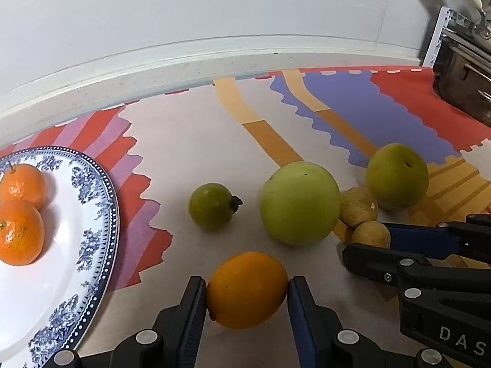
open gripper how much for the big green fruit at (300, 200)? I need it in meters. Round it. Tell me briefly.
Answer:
Side to side, the width of the big green fruit at (300, 200) is about 0.05 m.
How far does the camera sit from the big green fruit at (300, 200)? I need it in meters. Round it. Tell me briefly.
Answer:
The camera sees the big green fruit at (300, 200) at a depth of 0.15 m.
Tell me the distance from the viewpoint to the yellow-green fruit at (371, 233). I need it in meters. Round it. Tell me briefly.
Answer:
Measured from the camera, the yellow-green fruit at (371, 233) is 0.15 m away.
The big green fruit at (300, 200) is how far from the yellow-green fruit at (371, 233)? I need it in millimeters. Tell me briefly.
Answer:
From the yellow-green fruit at (371, 233) to the big green fruit at (300, 200) it is 48 mm.
